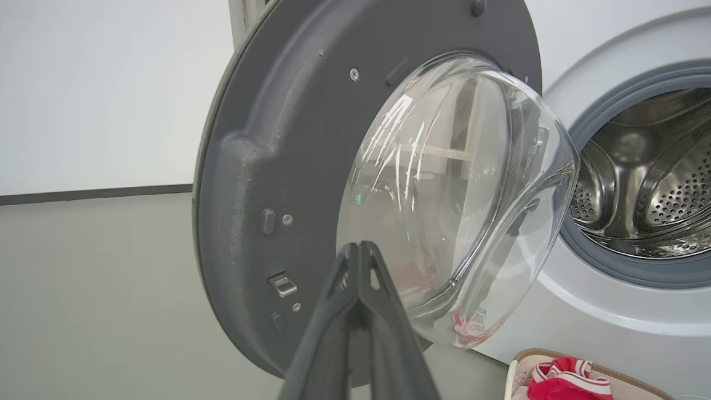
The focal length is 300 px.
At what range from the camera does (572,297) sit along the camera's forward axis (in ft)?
1.695

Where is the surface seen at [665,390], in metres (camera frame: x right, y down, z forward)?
(0.526, 0.324, 0.465)

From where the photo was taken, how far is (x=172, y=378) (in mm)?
544

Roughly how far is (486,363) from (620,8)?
625 mm

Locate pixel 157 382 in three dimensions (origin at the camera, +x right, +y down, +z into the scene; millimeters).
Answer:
(-347, 321, 532)

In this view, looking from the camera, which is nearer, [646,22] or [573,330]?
[646,22]

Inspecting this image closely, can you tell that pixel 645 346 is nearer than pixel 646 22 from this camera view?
No

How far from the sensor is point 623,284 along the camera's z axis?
479 millimetres

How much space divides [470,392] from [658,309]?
1.133 feet

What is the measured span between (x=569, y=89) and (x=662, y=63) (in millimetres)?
103

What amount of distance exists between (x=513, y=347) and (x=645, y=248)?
0.947 feet

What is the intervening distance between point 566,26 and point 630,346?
0.528m

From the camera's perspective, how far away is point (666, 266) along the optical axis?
439 mm

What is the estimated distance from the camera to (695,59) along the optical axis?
31.8 cm

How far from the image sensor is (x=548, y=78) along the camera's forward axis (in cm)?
40.3

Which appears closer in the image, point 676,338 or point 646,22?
point 646,22

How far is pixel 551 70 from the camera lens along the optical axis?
397 mm

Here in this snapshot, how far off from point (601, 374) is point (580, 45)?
48.2 centimetres

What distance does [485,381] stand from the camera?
56.9 cm

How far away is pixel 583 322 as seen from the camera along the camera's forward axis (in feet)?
1.696

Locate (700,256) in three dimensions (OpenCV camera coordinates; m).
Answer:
(0.511, 0.083, 0.407)
